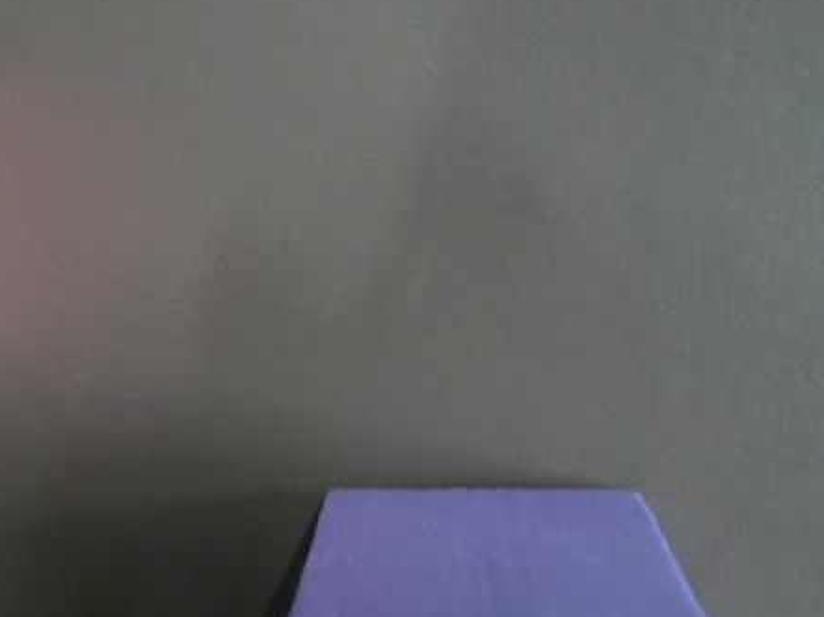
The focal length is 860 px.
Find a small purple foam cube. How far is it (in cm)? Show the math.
Pixel: (451, 603)
Endpoints: (296, 602), (696, 602)
Apparent size = 696 - 296 = 400 px
True size ≈ 6.3 cm
Distance = focal length · true size / apparent size = 860 · 6.3 / 400 = 13.5 cm
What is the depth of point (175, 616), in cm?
19.4
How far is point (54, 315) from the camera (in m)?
0.185
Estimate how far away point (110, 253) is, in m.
0.182
